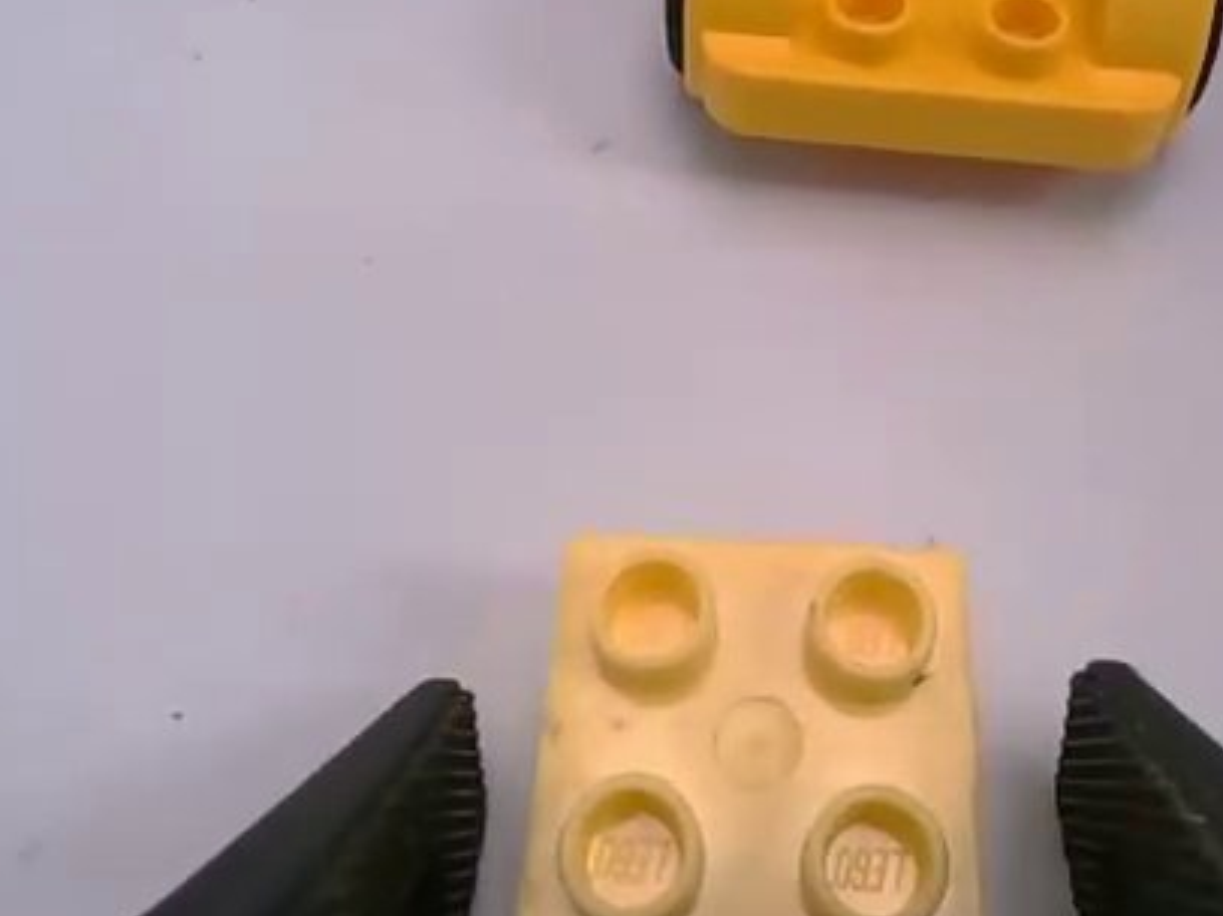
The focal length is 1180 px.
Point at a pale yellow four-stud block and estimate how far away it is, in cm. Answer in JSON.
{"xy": [760, 736], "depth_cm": 8.3}
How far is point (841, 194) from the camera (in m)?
0.139
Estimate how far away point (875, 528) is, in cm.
11.6
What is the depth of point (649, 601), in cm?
9.0
